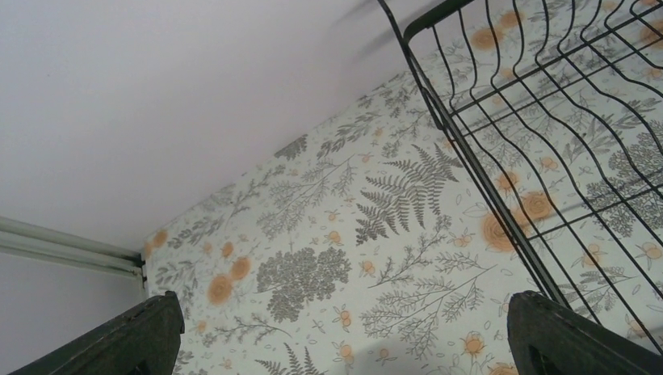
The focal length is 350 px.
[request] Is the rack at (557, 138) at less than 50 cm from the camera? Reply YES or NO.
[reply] YES
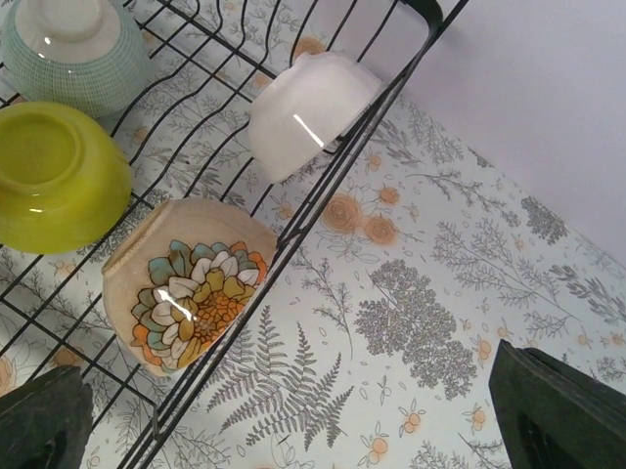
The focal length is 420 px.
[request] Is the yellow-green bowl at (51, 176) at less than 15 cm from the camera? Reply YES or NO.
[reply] NO
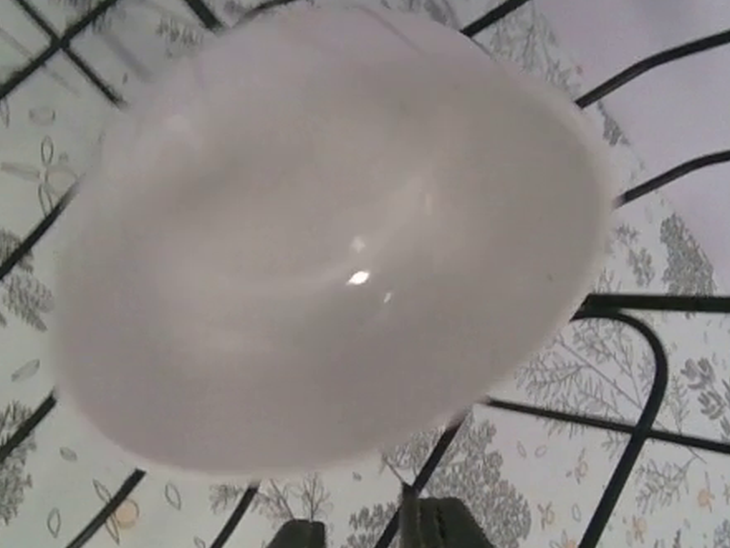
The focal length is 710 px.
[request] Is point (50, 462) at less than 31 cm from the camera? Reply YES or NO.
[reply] YES
